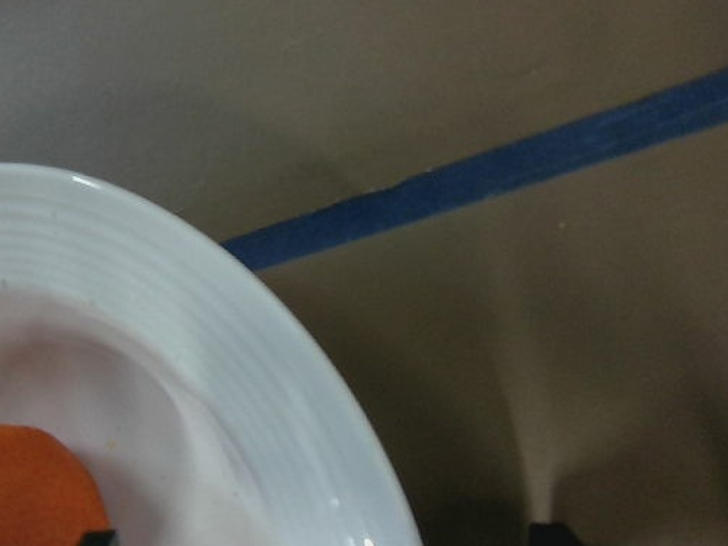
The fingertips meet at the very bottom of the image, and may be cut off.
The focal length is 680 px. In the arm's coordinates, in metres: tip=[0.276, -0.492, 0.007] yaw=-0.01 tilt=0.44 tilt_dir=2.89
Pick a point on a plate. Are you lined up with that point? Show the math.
Plate: pixel (28, 294)
Spot straight below the gripper: (319, 542)
Offset right in the picture ≈ -0.071 m
Offset up in the picture ≈ 0.060 m
Picture right, in the arm's axes = (cos(yaw), sin(yaw)) = (cos(-0.01), sin(-0.01)) = (1.000, -0.010)
Picture up, in the arm's axes = (-sin(yaw), cos(yaw)) = (0.010, 1.000)
Move = offset right × picture right + offset up × picture up = -0.071 × (1.000, -0.010) + 0.060 × (0.010, 1.000) = (-0.070, 0.061) m
New position = tip + move = (0.276, -0.492) + (-0.070, 0.061) = (0.206, -0.431) m
Distance to move = √((-0.070)² + 0.061²) = 0.093 m
Lined up (within 0.02 m)? 0.093 ≥ 0.02, so no
